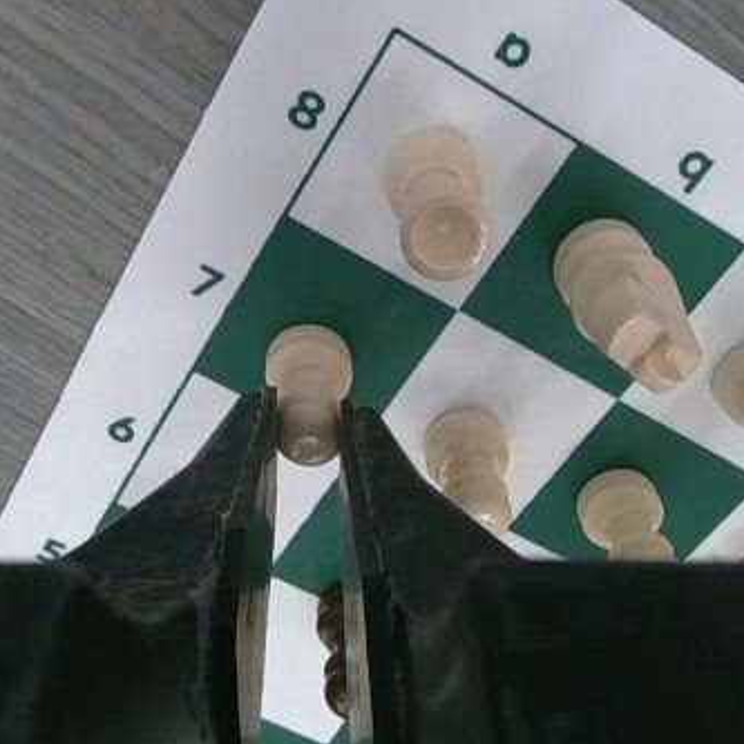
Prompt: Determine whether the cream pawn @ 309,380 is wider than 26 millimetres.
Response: No

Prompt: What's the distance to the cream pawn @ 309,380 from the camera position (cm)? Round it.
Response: The cream pawn @ 309,380 sits about 15 centimetres away.

